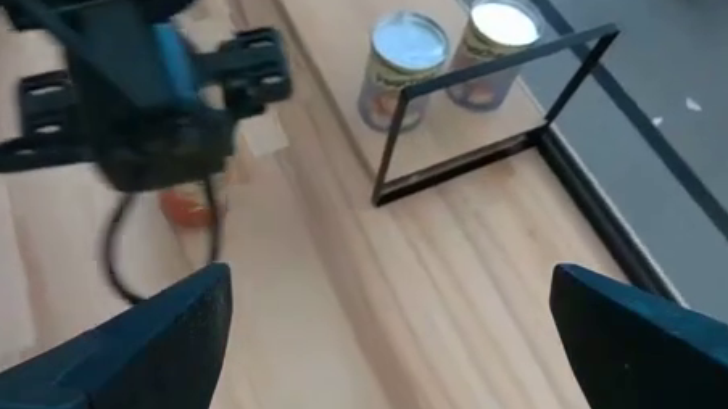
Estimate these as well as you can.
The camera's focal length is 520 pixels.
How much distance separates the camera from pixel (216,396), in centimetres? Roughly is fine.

43

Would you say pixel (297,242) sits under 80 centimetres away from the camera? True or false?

True

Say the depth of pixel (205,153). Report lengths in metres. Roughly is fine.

0.26

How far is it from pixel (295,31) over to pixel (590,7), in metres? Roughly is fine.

1.77

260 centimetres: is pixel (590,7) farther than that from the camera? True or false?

False

